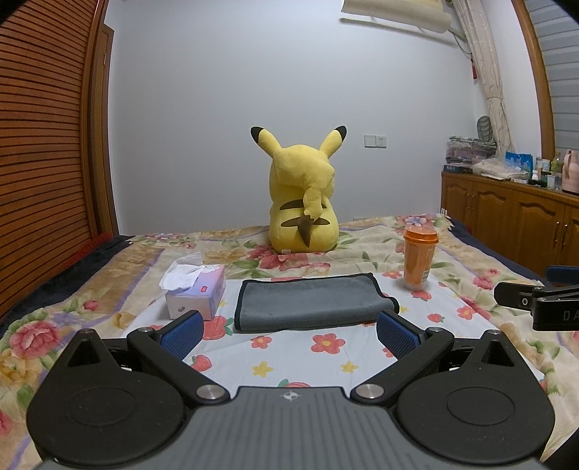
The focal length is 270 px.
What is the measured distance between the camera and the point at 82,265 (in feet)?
2.07

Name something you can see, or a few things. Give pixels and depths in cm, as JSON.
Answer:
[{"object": "flowered sheet", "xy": [304, 358], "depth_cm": 37.7}, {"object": "bed", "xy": [481, 253], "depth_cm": 78.6}, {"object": "tissue box", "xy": [197, 293], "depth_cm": 46.3}, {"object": "towel", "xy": [311, 302], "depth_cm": 51.2}]

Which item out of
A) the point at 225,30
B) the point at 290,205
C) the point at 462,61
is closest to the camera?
the point at 290,205

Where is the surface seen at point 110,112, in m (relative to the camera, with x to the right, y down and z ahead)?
(-1.362, -1.029, 1.473)

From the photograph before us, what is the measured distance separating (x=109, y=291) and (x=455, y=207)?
2.08m

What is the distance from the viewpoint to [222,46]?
1.43 meters

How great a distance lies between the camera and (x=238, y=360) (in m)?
0.37

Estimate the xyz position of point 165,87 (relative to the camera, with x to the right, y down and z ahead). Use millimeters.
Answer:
(-892, -1143, 1480)

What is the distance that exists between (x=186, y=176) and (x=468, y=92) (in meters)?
2.34

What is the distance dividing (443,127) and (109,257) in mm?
2261

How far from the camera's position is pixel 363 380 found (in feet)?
1.07

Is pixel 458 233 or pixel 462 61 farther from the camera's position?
pixel 462 61

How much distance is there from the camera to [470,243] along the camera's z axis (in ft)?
2.95

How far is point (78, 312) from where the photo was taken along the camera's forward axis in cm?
44.6

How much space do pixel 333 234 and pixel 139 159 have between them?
5.148 ft

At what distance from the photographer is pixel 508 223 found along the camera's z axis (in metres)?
1.19

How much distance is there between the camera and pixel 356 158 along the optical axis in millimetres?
1774

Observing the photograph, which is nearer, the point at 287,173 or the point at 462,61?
the point at 287,173
